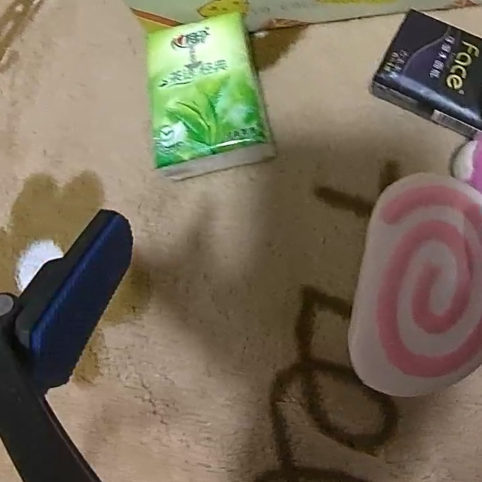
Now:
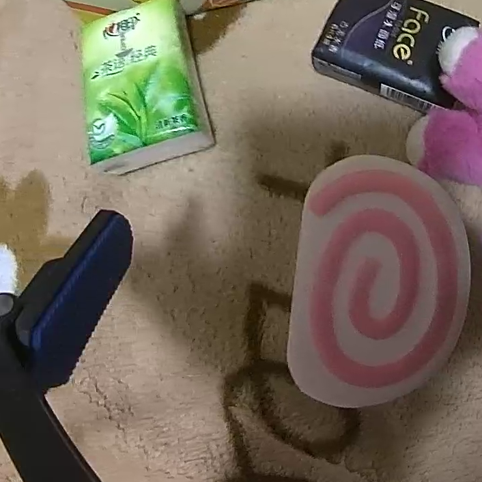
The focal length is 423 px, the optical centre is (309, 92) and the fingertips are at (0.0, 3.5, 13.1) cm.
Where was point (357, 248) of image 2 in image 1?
[420, 254]
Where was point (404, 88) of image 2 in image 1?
[454, 114]
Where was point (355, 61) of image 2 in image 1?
[412, 87]
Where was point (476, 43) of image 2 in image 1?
out of view
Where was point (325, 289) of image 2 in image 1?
[391, 289]
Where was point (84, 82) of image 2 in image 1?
[151, 89]
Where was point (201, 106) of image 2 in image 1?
[264, 120]
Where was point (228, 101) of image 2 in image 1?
[289, 116]
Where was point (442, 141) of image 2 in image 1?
out of view
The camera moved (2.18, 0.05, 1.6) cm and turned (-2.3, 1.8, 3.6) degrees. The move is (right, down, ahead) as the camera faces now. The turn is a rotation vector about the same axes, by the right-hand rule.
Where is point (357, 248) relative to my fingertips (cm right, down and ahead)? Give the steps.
Match in image 1: (420, 254)
Lens distortion: too large to triangulate
Estimated depth: about 11.7 cm
Right of the camera: about 1.4 cm
Down from the camera: about 4.6 cm
From the fingertips = (right, down, depth) - fingertips = (1.4, 4.6, 11.7) - (0.0, 3.5, 13.1) = (1.4, 1.1, -1.4) cm
Is that point where the fingertips would close? yes
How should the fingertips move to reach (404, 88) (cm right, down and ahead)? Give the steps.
Match in image 1: (454, 114)
Lens distortion: too large to triangulate
Estimated depth: about 17.1 cm
Right of the camera = (x - centre x) * depth / focal length = (404 - 309) * 17.1 / 423 = 3.8 cm
Down from the camera = (y - centre y) * depth / focal length = (88 - 92) * 17.1 / 423 = -0.2 cm
From the fingertips = (right, down, depth) - fingertips = (3.8, -0.2, 17.1) - (0.0, 3.5, 13.1) = (3.8, -3.7, 4.0) cm
Is that point where the fingertips would close? no
